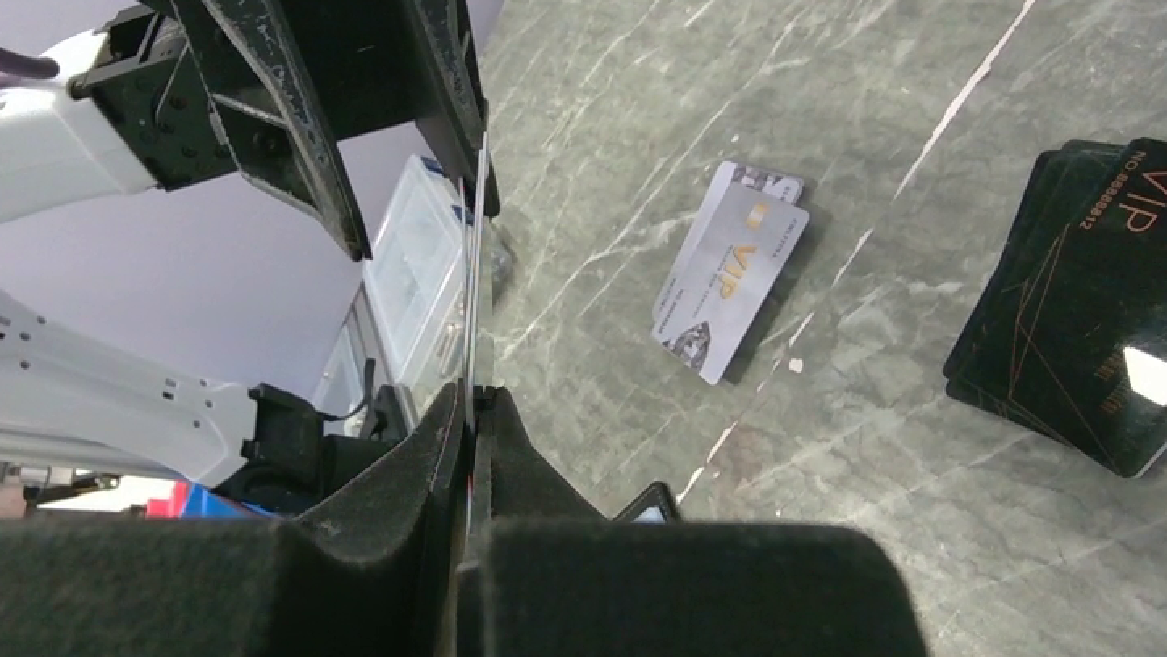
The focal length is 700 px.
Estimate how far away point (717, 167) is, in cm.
36.3
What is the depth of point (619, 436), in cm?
37.7
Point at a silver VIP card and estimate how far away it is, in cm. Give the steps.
Position in the image: (712, 297)
Edges: (678, 354), (767, 194)
Apparent size = sqrt((767 - 678)**2 + (354 - 194)**2) = 183 px
Real size ~ 8.4 cm
Distance = focal length * real size / apparent size = 700 * 8.4 / 183 = 32.1 cm
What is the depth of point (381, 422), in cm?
63.7
